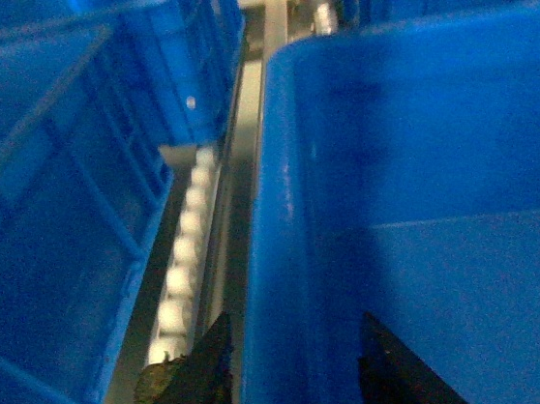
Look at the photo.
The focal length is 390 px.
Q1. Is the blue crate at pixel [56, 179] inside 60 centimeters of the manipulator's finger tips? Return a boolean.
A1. True

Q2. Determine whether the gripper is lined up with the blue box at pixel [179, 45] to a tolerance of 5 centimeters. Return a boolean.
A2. False

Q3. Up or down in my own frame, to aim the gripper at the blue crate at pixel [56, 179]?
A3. down

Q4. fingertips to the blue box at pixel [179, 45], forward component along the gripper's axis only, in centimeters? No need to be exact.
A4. 37

